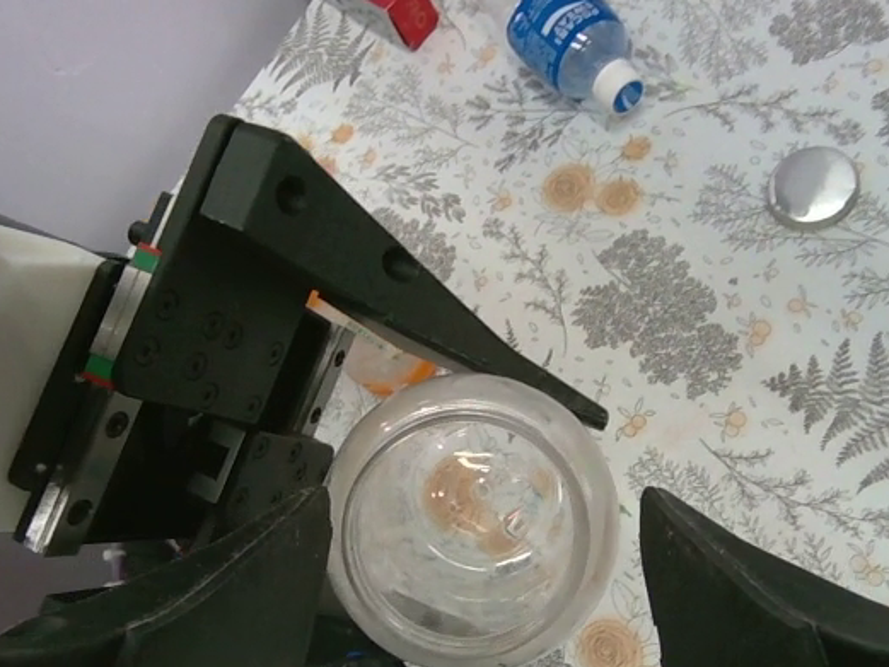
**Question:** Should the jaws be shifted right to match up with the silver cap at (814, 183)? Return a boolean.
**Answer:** true

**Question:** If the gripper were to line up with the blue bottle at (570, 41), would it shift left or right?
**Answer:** From what I can see, right.

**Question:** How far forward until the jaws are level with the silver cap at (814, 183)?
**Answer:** Approximately 0.301 meters.

